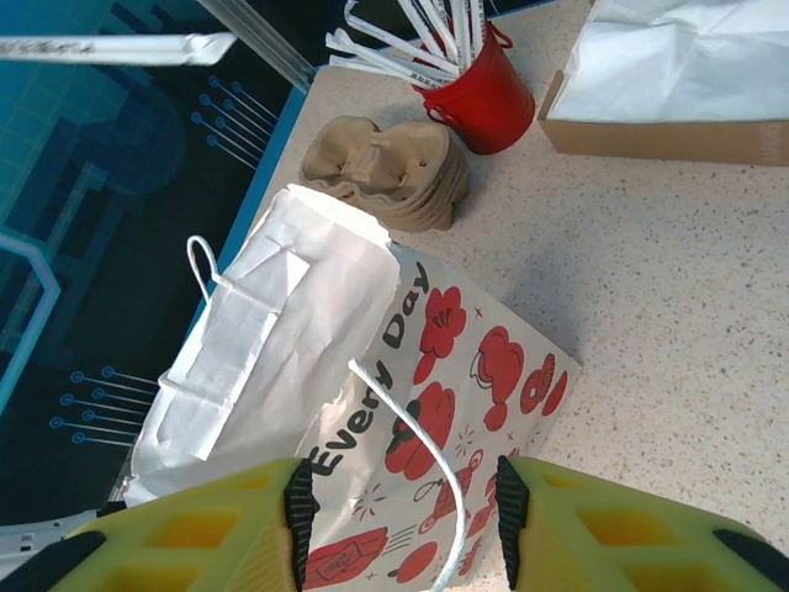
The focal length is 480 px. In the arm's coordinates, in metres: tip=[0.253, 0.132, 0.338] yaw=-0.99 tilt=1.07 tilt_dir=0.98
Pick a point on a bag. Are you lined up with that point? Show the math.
Bag: pixel (318, 292)
Where the gripper would land if lowered straight down: (681, 529)
Error right in the picture ≈ -0.168 m
Error up in the picture ≈ 0.154 m
Picture right, in the arm's axes = (cos(yaw), sin(yaw)) = (cos(-0.99), sin(-0.99)) = (0.549, -0.836)
Picture up, in the arm's axes = (-sin(yaw), cos(yaw)) = (0.836, 0.549)
Move = error right · picture right + error up · picture up = -0.168 · (0.549, -0.836) + 0.154 · (0.836, 0.549) = (0.037, 0.225) m
Goal = tip + move = (0.253, 0.132) + (0.037, 0.225) = (0.290, 0.357) m
Length of the move = √(0.037² + 0.225²) = 0.228 m
Lined up (within 0.02 m)? 0.228 ≥ 0.02, so no
